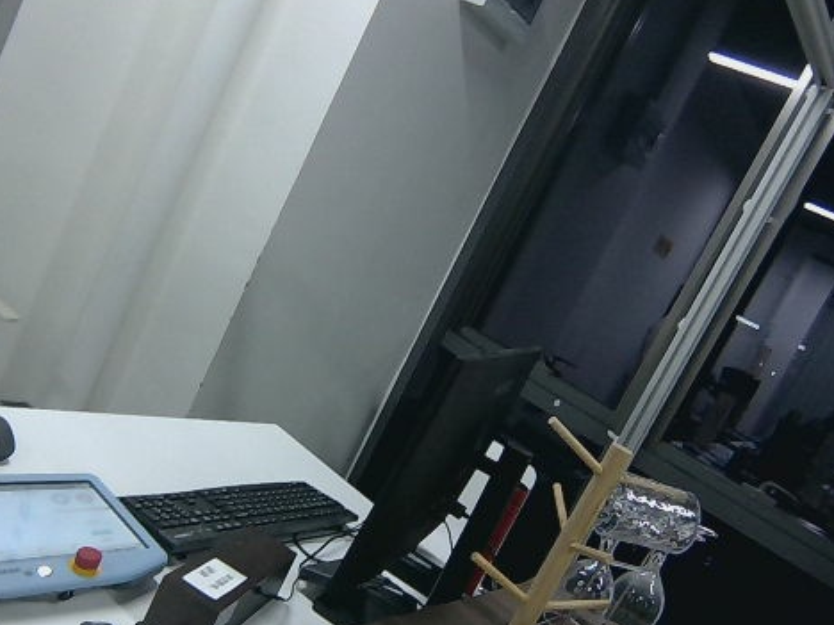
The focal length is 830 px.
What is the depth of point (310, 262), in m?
2.565
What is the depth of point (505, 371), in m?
1.149
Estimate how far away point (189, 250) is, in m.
2.495
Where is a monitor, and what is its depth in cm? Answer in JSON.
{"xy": [471, 394], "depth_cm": 103.1}
